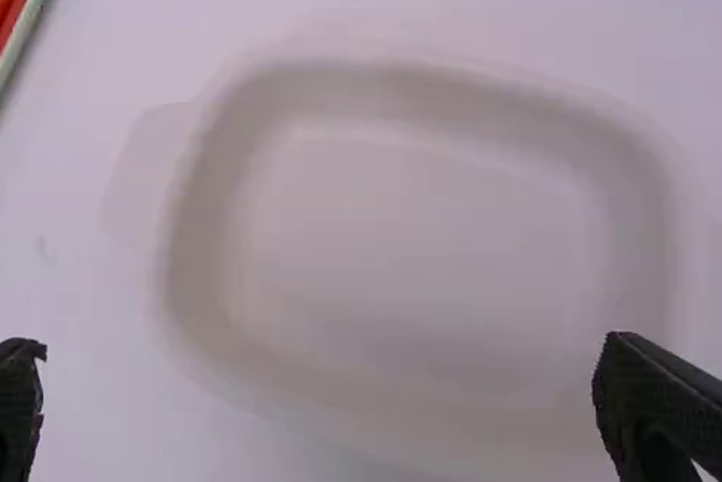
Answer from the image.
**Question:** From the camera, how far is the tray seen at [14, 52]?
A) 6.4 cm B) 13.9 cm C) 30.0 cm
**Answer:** C

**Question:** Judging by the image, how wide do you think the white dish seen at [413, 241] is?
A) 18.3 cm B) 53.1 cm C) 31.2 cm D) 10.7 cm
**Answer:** A

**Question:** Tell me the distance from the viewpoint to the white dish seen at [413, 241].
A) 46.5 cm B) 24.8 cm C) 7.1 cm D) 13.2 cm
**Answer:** B

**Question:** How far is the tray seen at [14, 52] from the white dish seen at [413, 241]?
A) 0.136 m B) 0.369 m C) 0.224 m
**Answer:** C

